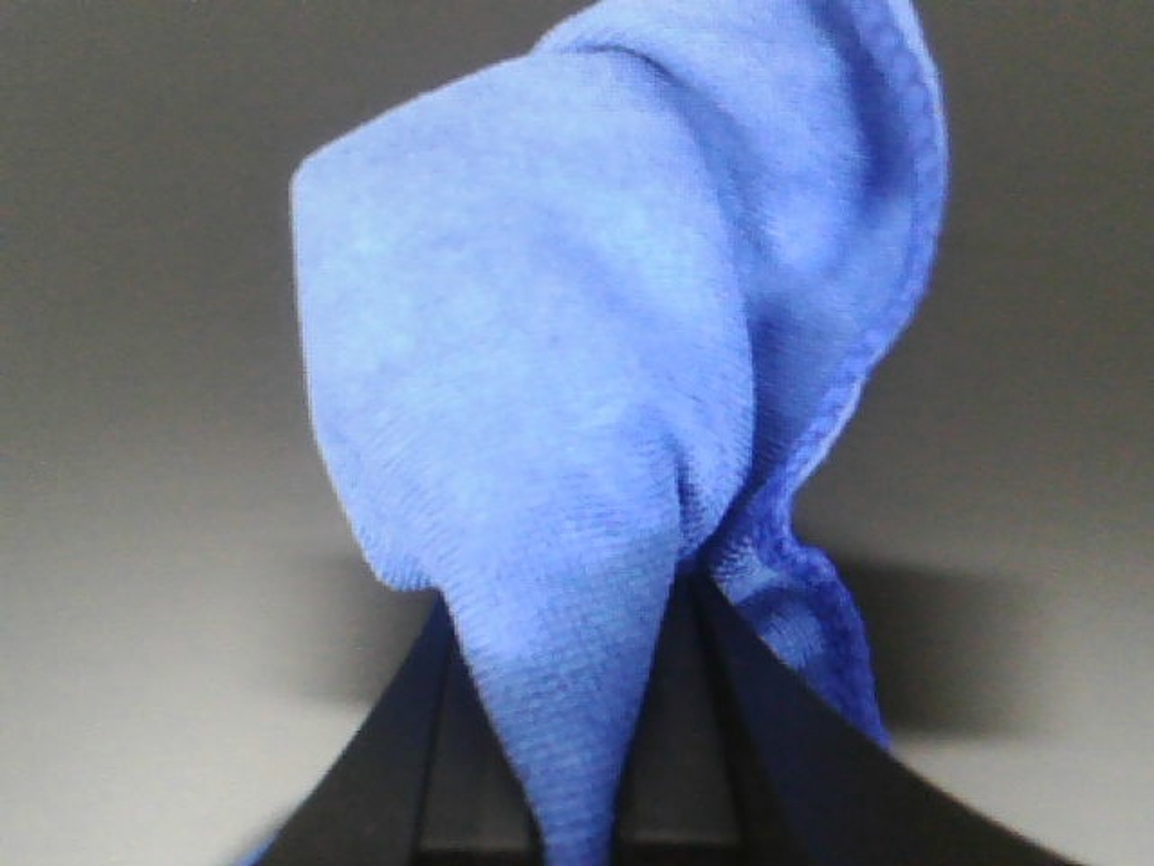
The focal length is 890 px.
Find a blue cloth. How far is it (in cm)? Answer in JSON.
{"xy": [610, 275], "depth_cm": 10.8}
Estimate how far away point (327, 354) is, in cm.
10.7
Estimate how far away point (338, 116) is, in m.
0.154
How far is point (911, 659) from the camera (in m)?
0.133
